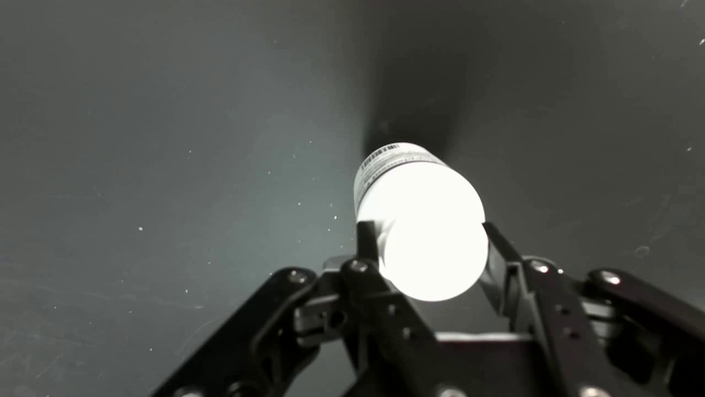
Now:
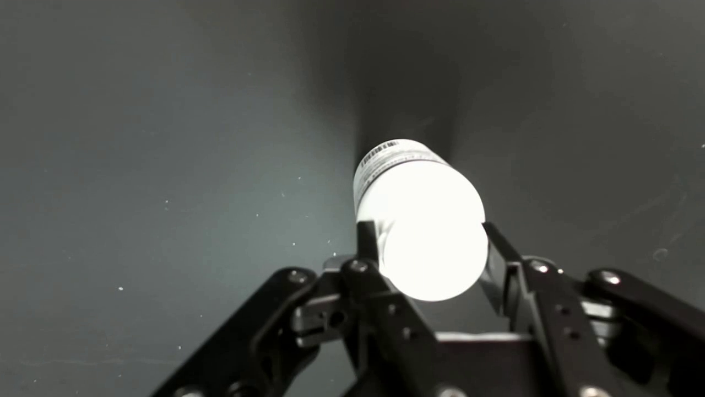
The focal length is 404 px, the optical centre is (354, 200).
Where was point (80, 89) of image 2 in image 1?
[127, 41]
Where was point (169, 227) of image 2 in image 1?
[190, 175]
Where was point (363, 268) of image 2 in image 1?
on the gripper
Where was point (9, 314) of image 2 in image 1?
[40, 241]
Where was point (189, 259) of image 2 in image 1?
[204, 208]
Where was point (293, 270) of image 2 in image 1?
on the gripper
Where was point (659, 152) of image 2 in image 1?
[646, 151]
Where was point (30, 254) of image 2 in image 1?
[65, 187]
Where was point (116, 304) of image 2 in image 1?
[135, 243]
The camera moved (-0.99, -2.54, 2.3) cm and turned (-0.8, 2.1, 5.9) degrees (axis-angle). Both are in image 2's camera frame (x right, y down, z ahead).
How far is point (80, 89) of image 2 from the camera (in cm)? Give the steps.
Match in image 1: (127, 41)
Lens distortion: small
With the camera's turn undone = (127, 41) rotated by (0.8, -2.1, -5.9) degrees = (90, 56)
Parallax in y = 56 − 89 = -33 px
Pixels from centre = 56 − 200 = -144 px
Depth = (focal length × move down − pixels from centre × move ahead) / parallax = (404 × (-2.54) − (-144) × 2.3) / (-33) = (-1026.16 − (-331.2)) / (-33) = -694.96 / (-33) = 21.1 cm
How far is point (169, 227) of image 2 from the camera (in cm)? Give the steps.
Match in image 1: (190, 175)
Lens distortion: small
With the camera's turn undone = (190, 175) rotated by (0.8, -2.1, -5.9) degrees = (170, 187)
Parallax in y = 187 − 227 = -40 px
Pixels from centre = 187 − 200 = -13 px
Depth = (focal length × move down − pixels from centre × move ahead) / parallax = (404 × (-2.54) − (-13) × 2.3) / (-40) = (-1026.16 − (-29.9)) / (-40) = -996.26 / (-40) = 24.9 cm
